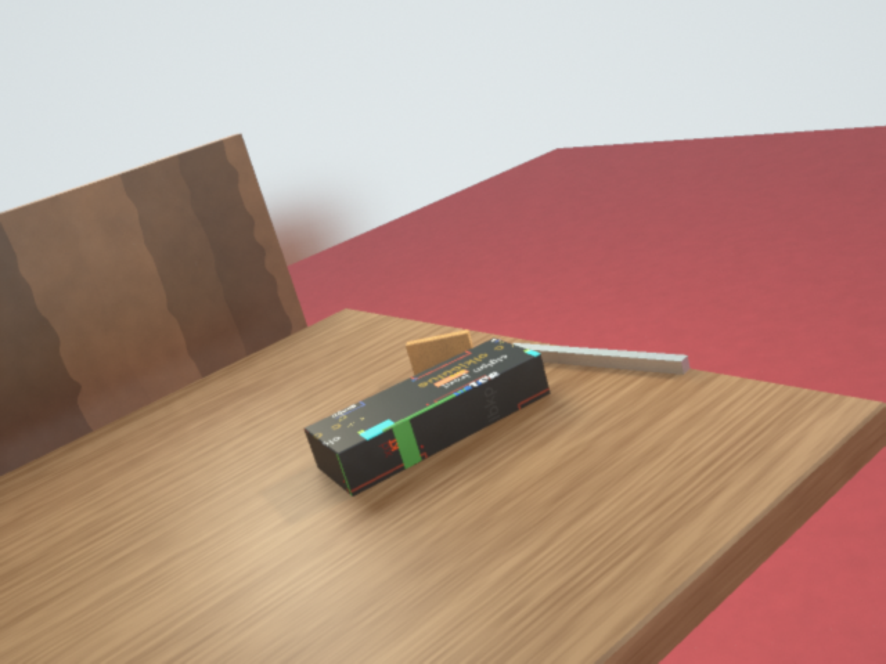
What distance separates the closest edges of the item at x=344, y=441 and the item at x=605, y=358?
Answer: 2.9 cm
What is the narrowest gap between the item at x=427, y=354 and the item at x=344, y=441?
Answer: 4.2 cm
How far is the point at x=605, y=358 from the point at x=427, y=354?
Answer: 16.4 cm
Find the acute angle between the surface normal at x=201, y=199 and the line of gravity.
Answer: 90°
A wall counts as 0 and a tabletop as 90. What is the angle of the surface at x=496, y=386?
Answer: 0°
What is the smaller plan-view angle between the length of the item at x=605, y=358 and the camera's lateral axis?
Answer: 42°
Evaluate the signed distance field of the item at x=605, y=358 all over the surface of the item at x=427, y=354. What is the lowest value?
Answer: 3.0 cm
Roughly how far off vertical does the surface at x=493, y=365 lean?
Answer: 90°
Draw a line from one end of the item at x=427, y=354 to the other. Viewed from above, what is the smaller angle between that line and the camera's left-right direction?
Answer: 8°
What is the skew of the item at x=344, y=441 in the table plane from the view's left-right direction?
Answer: 30°
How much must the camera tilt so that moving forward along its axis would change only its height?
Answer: 71°
